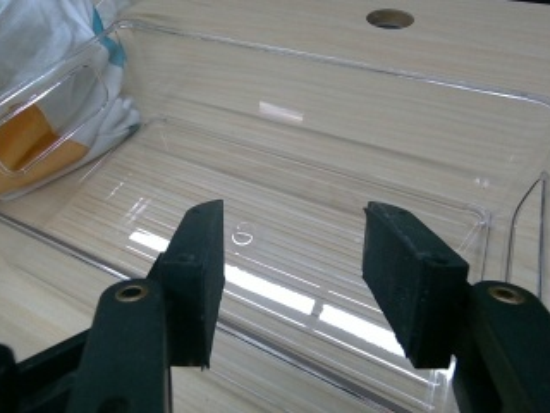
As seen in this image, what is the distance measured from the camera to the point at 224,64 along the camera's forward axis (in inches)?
13.94

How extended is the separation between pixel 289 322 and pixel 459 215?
123mm

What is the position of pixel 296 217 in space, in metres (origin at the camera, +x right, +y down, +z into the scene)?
(0.013, 0.007, 0.232)

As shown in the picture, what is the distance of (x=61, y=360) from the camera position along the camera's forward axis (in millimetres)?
63

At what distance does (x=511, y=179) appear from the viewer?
0.246 meters

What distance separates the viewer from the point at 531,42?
35.7 centimetres

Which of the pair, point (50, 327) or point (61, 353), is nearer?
point (61, 353)

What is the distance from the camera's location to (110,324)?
0.059 metres

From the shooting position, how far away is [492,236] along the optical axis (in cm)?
21.7

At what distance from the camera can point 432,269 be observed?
2.79 inches

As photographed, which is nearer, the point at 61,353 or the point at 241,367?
the point at 61,353

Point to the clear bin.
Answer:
(416, 95)

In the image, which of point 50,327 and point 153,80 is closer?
point 50,327

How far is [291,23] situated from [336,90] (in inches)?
5.41

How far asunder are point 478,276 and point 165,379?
0.194 metres

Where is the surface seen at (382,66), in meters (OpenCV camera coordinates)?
(0.097, -0.127, 0.341)

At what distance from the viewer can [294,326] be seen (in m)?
0.187

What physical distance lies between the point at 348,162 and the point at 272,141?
5.8 centimetres
